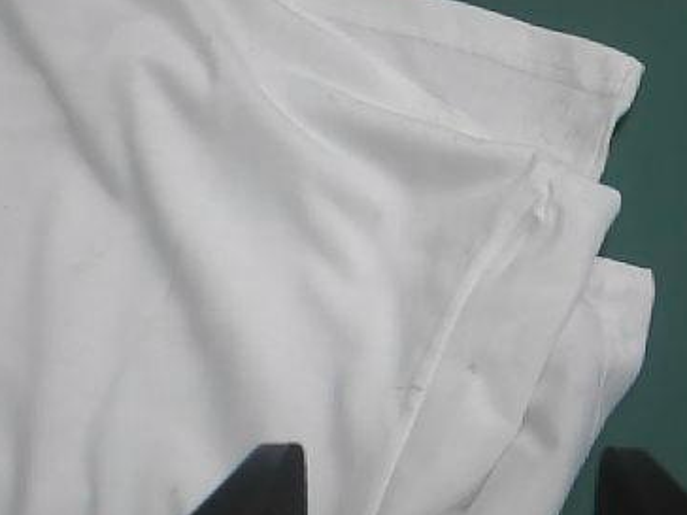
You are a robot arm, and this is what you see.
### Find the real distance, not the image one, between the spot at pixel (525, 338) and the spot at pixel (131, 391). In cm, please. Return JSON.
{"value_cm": 14.8}

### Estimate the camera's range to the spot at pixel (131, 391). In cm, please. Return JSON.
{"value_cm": 35.5}

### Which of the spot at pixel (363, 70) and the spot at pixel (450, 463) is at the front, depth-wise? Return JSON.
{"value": "spot at pixel (450, 463)"}

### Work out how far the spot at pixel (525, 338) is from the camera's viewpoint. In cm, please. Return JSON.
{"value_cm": 34.9}

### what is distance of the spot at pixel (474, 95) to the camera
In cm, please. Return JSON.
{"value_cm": 38.9}

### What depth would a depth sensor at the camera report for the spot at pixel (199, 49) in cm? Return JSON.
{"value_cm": 40.5}

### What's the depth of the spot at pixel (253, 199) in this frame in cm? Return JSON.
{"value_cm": 37.7}

